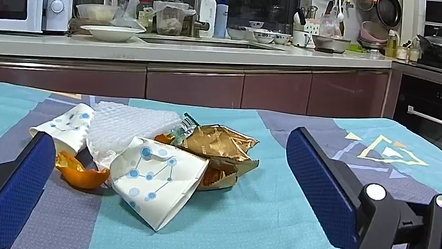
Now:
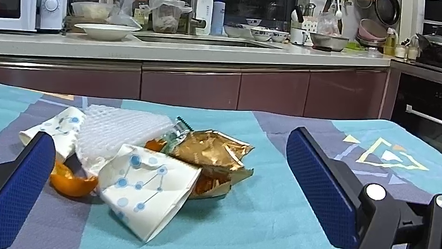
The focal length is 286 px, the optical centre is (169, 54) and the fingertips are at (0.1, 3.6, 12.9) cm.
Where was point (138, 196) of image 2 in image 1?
[149, 186]
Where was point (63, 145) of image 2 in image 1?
[74, 140]
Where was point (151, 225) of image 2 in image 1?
[161, 214]
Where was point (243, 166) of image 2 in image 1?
[248, 158]
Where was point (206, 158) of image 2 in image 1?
[214, 151]
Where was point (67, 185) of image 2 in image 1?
[78, 178]
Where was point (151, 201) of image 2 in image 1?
[161, 190]
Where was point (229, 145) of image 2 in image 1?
[235, 138]
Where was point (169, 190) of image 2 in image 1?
[178, 180]
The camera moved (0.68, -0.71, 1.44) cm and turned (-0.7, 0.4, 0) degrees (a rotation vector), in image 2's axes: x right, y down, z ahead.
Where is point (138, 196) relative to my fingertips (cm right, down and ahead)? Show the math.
Match in image 1: (149, 186)
Lens distortion: too large to triangulate
Depth ≈ 23.1 cm
Right of the camera ≈ -2.7 cm
Down from the camera ≈ 12.6 cm
Offset = (right, down, depth) - fingertips = (-2.7, 12.6, 23.1) - (0.1, 3.6, 12.9) = (-2.8, 9.0, 10.2) cm
Between the fingers? no
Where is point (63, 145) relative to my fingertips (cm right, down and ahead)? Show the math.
Match in image 1: (74, 140)
Lens distortion: too large to triangulate
Depth ≈ 30.9 cm
Right of the camera ≈ -12.5 cm
Down from the camera ≈ 10.7 cm
Offset = (right, down, depth) - fingertips = (-12.5, 10.7, 30.9) - (0.1, 3.6, 12.9) = (-12.6, 7.1, 18.0) cm
Between the fingers? no
